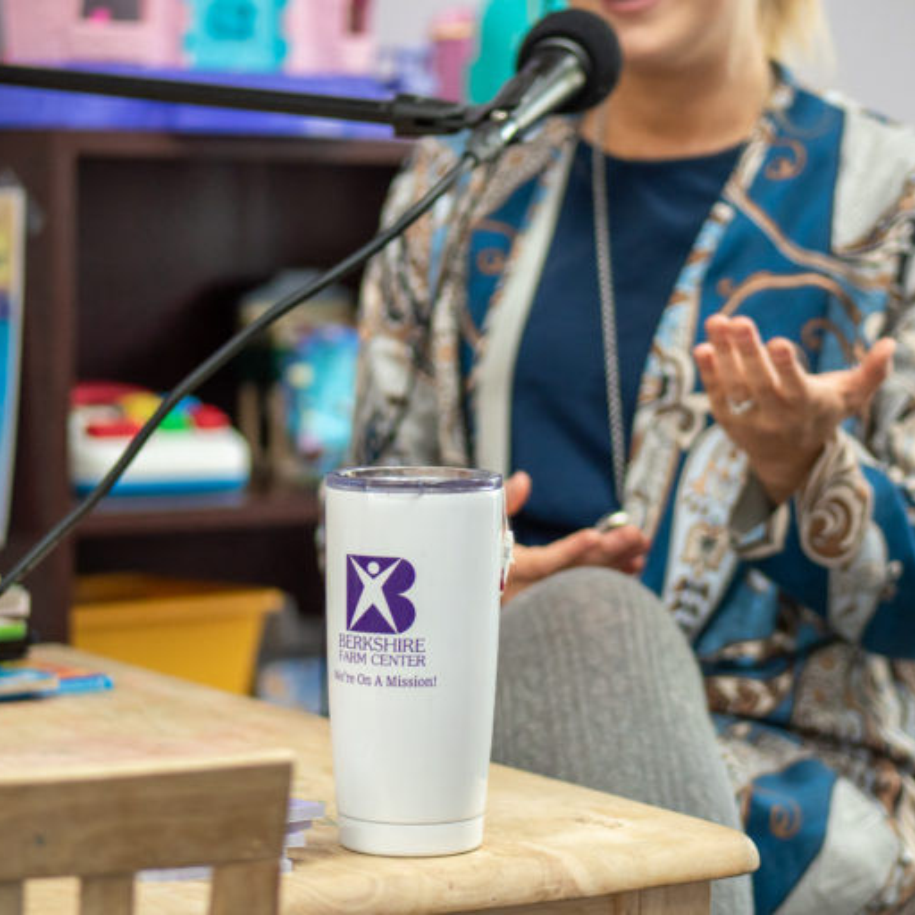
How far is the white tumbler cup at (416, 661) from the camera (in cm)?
155.8
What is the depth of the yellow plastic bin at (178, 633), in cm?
339.8
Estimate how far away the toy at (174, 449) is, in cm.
323.0
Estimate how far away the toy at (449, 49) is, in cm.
350.8
